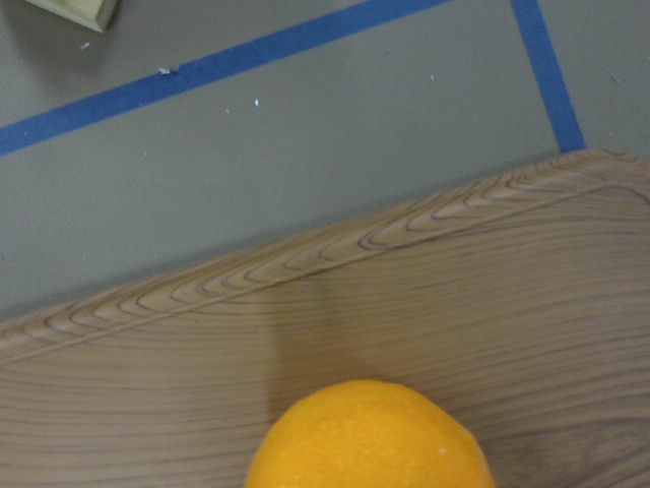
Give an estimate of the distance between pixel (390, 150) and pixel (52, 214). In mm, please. 130
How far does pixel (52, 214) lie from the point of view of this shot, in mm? 178
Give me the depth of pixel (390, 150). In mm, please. 178
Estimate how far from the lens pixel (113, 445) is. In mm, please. 168
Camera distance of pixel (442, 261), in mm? 168
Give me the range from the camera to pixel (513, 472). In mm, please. 170
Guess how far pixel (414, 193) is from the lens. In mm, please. 179
